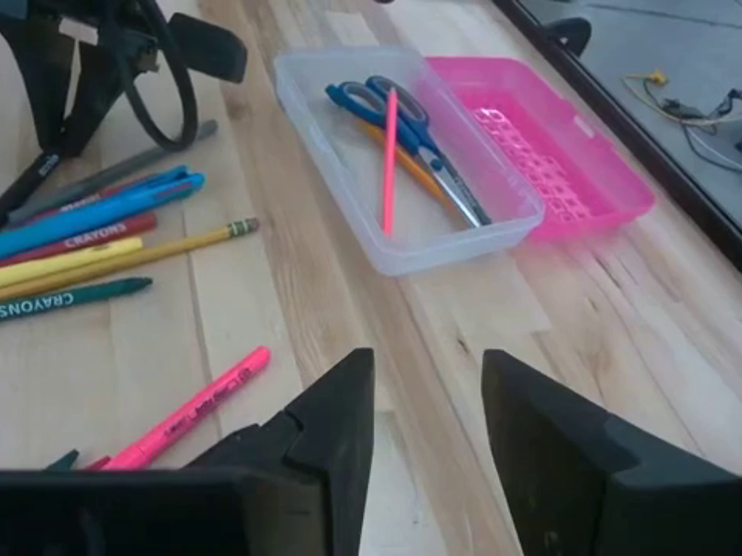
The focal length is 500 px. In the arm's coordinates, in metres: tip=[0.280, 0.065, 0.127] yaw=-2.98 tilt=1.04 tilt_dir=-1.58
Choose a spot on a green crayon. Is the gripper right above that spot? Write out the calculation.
Green crayon: pixel (48, 306)
Where the gripper would land: (314, 522)
Gap right in the picture ~ -0.141 m
Gap up in the picture ~ 0.090 m
Picture right, in the arm's axes = (cos(yaw), sin(yaw)) = (cos(-2.98), sin(-2.98)) = (-0.987, -0.161)
Picture up, in the arm's axes = (-sin(yaw), cos(yaw)) = (0.161, -0.987)
Move = gap right * picture right + gap up * picture up = -0.141 * (-0.987, -0.161) + 0.090 * (0.161, -0.987) = (0.154, -0.066) m
New position = tip + move = (0.280, 0.065) + (0.154, -0.066) = (0.434, -0.001) m
Distance to move = sqrt(0.154**2 + (-0.066)**2) = 0.168 m
Lined up (within 0.02 m)? 0.168 >= 0.02, so no
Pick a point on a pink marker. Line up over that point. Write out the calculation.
Pink marker: pixel (187, 410)
Where the gripper would land: (314, 522)
Gap right in the picture ~ -0.064 m
Gap up in the picture ~ 0.043 m
Picture right, in the arm's axes = (cos(yaw), sin(yaw)) = (cos(-2.98), sin(-2.98)) = (-0.987, -0.161)
Picture up, in the arm's axes = (-sin(yaw), cos(yaw)) = (0.161, -0.987)
Move = gap right * picture right + gap up * picture up = -0.064 * (-0.987, -0.161) + 0.043 * (0.161, -0.987) = (0.070, -0.032) m
New position = tip + move = (0.280, 0.065) + (0.070, -0.032) = (0.350, 0.033) m
Distance to move = sqrt(0.070**2 + (-0.032)**2) = 0.077 m
Already lined up (within 0.02 m)? 0.077 >= 0.02, so no
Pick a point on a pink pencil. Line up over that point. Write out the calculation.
Pink pencil: pixel (388, 155)
Where the gripper would land: (314, 522)
Gap right in the picture ~ 0.032 m
Gap up in the picture ~ 0.253 m
Picture right, in the arm's axes = (cos(yaw), sin(yaw)) = (cos(-2.98), sin(-2.98)) = (-0.987, -0.161)
Picture up, in the arm's axes = (-sin(yaw), cos(yaw)) = (0.161, -0.987)
Move = gap right * picture right + gap up * picture up = 0.032 * (-0.987, -0.161) + 0.253 * (0.161, -0.987) = (0.009, -0.255) m
New position = tip + move = (0.280, 0.065) + (0.009, -0.255) = (0.289, -0.190) m
Distance to move = sqrt(0.009**2 + (-0.255)**2) = 0.255 m
Already lined up (within 0.02 m)? 0.255 >= 0.02, so no
